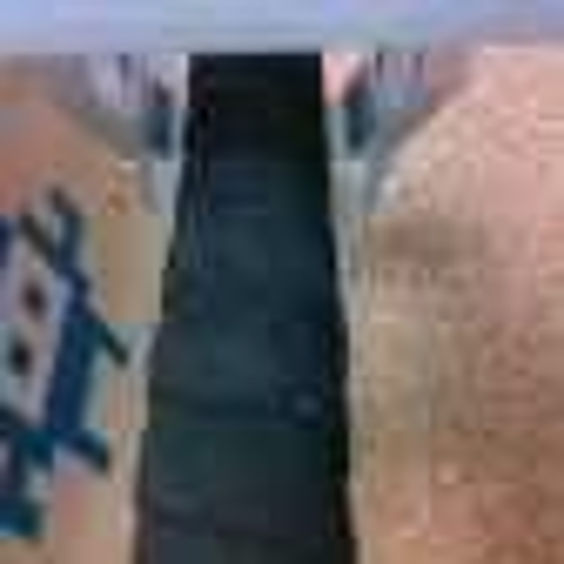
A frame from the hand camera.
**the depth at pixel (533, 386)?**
approx. 24.8 cm

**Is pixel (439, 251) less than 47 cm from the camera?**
yes

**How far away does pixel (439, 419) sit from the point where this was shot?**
approx. 25.2 cm

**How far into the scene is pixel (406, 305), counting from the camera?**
approx. 28.4 cm

